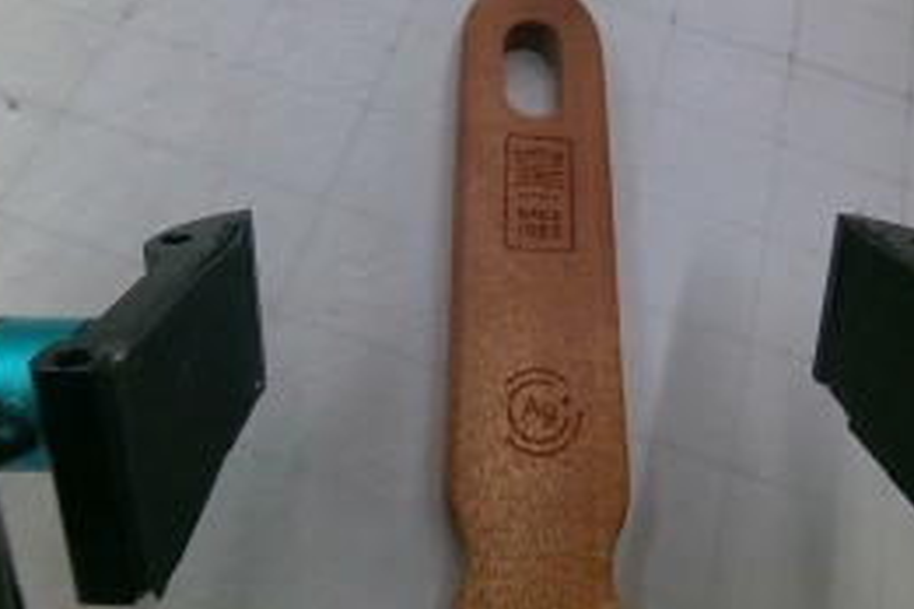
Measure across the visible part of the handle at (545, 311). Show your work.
Real size ≈ 2.5 cm
Edges: (449, 311), (618, 311)
Size in pixels = 618 − 449 = 169 px
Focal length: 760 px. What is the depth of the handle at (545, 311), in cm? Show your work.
Distance = focal length × real size / size in pixels = 760 × 2.5 / 169 = 11.2 cm
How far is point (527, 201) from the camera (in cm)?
12.0
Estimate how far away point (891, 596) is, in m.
0.11
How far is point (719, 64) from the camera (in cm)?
14.4
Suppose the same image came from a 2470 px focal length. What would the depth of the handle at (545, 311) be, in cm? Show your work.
Distance = focal length × real size / size in pixels = 2470 × 2.5 / 169 = 36.5 cm
